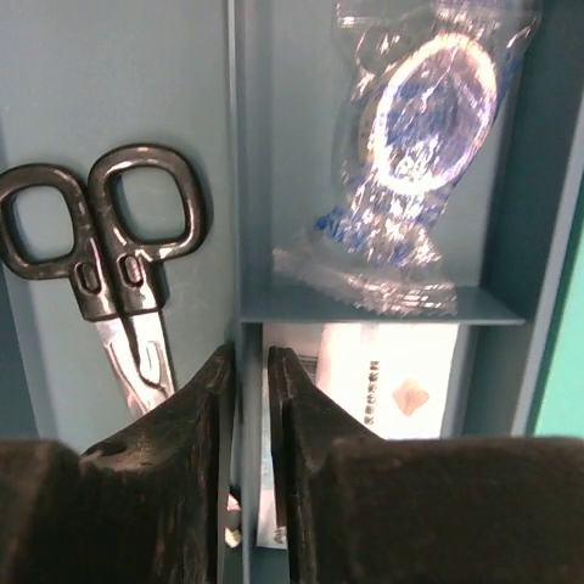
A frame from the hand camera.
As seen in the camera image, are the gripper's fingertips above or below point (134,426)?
above

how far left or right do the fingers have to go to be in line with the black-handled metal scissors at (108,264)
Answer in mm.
left by 46

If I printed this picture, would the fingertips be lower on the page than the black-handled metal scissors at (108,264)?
yes

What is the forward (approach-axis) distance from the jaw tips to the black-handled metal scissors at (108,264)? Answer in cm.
2.4

